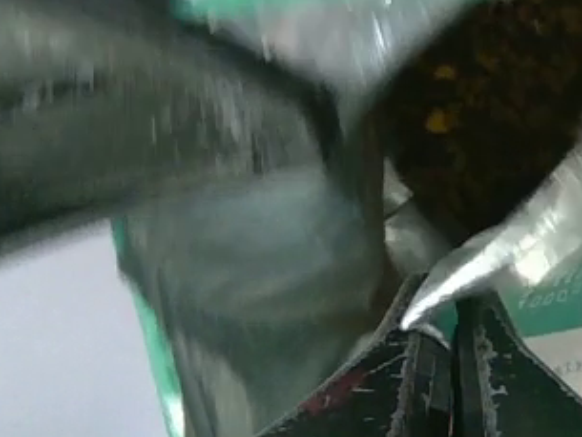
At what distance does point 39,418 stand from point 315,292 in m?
0.69

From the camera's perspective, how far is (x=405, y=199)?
174 millimetres

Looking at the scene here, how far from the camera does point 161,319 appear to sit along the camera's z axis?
0.17m

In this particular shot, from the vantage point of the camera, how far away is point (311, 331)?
170 millimetres

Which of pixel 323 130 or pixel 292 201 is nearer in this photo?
pixel 323 130

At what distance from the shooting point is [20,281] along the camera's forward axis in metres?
0.74

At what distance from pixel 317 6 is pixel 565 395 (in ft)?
0.26

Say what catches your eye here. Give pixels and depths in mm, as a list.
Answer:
- pet food (497, 105): 174 mm

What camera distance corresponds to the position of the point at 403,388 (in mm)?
93

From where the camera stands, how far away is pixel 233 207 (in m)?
0.16

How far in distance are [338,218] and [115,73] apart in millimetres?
53

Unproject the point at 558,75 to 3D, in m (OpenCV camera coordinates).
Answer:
(0.057, -0.031, 0.169)

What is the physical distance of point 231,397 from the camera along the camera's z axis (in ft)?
0.58

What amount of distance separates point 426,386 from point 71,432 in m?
0.77

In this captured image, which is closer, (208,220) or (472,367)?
(472,367)

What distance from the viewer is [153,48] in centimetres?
12.5

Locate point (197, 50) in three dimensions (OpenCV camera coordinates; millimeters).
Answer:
(-13, -25, 127)
